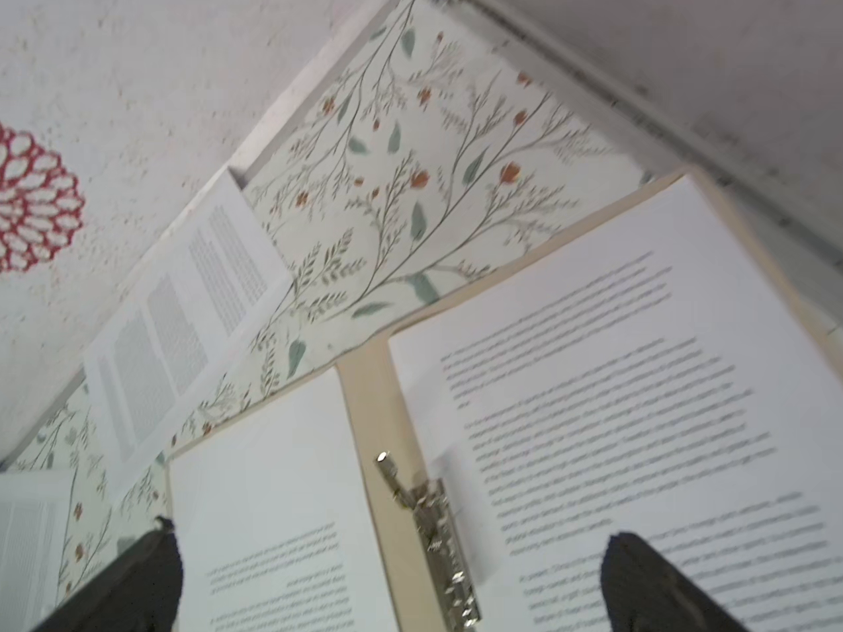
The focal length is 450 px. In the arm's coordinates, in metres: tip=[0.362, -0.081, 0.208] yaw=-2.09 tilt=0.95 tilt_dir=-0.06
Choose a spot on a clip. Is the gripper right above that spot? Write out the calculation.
Clip: at (439, 558)
Going straight down, the gripper lands at: (567, 508)
Gap right in the image ≈ -0.080 m
Gap up in the image ≈ -0.028 m
Image right, in the arm's axes = (cos(yaw), sin(yaw)) = (cos(-2.09), sin(-2.09)) = (-0.496, -0.868)
Image up, in the arm's axes = (-sin(yaw), cos(yaw)) = (0.868, -0.496)
Move = gap right × image right + gap up × image up = -0.080 × (-0.496, -0.868) + (-0.028) × (0.868, -0.496) = (0.015, 0.083) m
Target = tip + move = (0.362, -0.081) + (0.015, 0.083) = (0.377, 0.002) m
Length of the move = √(0.015² + 0.083²) = 0.084 m
Lined up (within 0.02 m)? 0.084 ≥ 0.02, so no
